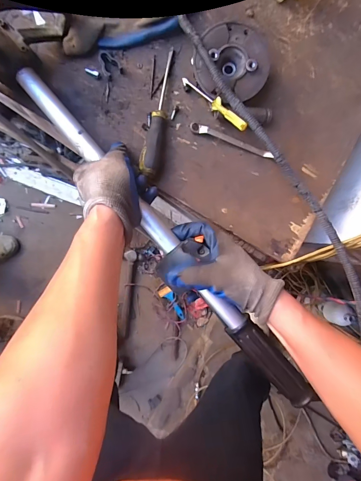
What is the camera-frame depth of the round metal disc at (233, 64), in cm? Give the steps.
Edges: (241, 23), (241, 101)
True size across the view ≈ 11.0 cm
Size in the image = 101 − 23 = 78 px
Focal length ≈ 300 px
Distance from the camera = focal length × true size ÷ size in the image = 300 × 11.0 ÷ 78 = 42.3 cm
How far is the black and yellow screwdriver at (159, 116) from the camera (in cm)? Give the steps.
Edges: (171, 47), (149, 180)
True size across the view ≈ 18.7 cm
Size in the image = √((171 − 149)² + (180 − 47)²) = 135 px
Distance from the camera = focal length × true size ÷ size in the image = 300 × 18.7 ÷ 135 = 41.6 cm
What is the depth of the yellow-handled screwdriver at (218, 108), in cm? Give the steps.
Edges: (182, 77), (246, 128)
True size across the view ≈ 11.2 cm
Size in the image = √((246 − 182)² + (128 − 77)²) = 82 px
Distance from the camera = focal length × true size ÷ size in the image = 300 × 11.2 ÷ 82 = 41.0 cm
